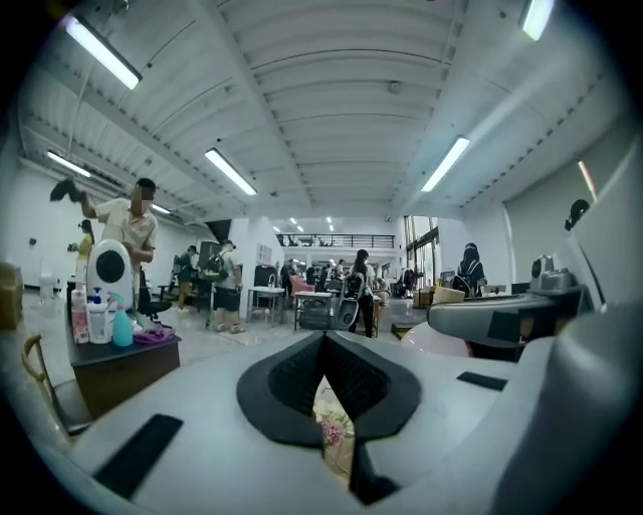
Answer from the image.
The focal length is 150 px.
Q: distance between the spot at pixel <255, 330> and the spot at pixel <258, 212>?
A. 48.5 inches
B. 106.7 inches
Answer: B
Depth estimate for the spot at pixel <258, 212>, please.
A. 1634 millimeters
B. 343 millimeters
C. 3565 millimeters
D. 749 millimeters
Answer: C
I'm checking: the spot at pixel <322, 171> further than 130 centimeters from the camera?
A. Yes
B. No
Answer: A
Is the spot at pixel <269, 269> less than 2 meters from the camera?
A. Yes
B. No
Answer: B
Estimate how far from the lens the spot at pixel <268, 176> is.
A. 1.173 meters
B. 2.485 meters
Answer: B
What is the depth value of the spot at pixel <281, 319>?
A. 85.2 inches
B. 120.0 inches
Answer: B
